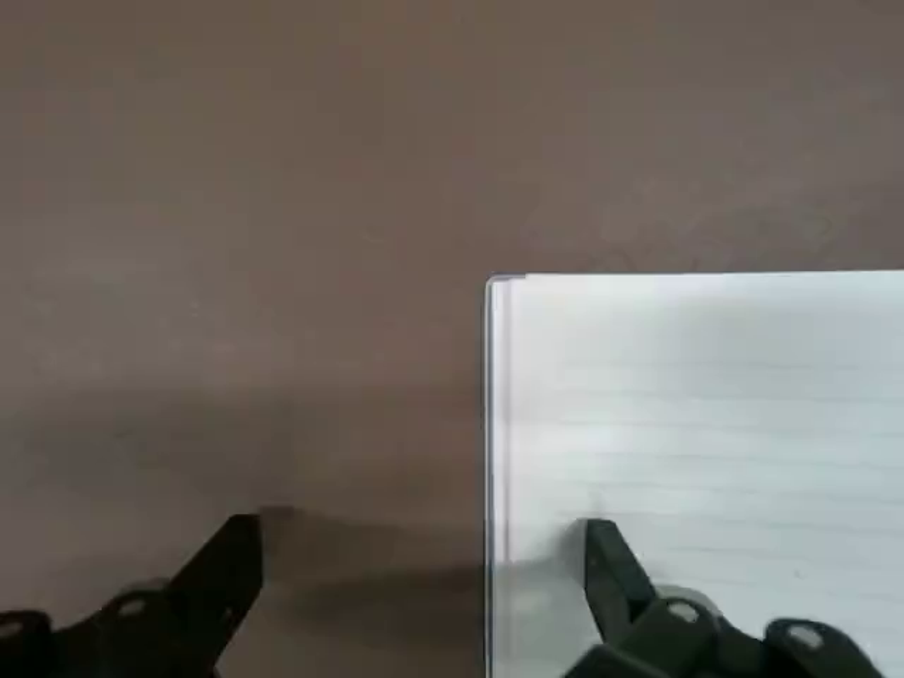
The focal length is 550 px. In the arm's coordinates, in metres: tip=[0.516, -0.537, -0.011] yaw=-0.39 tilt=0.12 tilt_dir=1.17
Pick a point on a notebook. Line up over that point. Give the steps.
Notebook: at (714, 413)
Where the gripper would land: (425, 524)
Gap right in the picture ≈ 0.077 m
Gap up in the picture ≈ 0.033 m
Picture right, in the arm's axes = (cos(yaw), sin(yaw)) = (cos(-0.39), sin(-0.39)) = (0.925, -0.380)
Picture up, in the arm's axes = (-sin(yaw), cos(yaw)) = (0.380, 0.925)
Move = gap right × picture right + gap up × picture up = 0.077 × (0.925, -0.380) + 0.033 × (0.380, 0.925) = (0.084, 0.001) m
Goal = tip + move = (0.516, -0.537) + (0.084, 0.001) = (0.600, -0.536) m
Distance to move = √(0.084² + 0.001²) = 0.084 m
Lined up before moving (within 0.02 m)? 0.084 ≥ 0.02, so no
